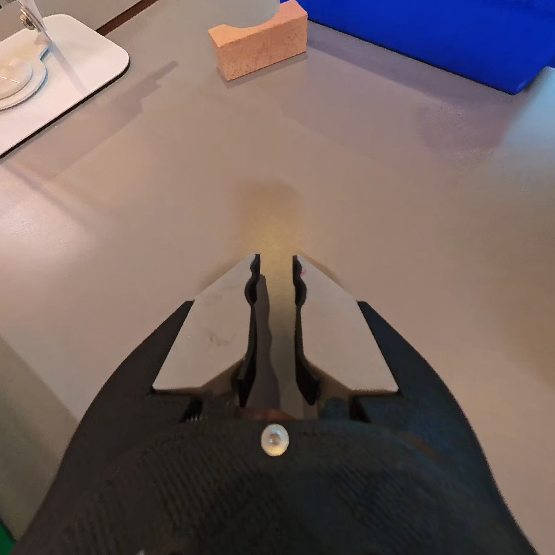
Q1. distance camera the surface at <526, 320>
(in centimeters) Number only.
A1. 14.6

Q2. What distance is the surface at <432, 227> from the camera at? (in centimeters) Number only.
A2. 17.1

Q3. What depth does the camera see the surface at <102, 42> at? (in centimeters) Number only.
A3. 26.4

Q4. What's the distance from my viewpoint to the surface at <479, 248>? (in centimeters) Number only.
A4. 16.4

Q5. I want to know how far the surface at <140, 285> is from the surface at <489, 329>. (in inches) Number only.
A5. 9.3

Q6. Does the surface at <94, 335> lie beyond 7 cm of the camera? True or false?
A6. True.

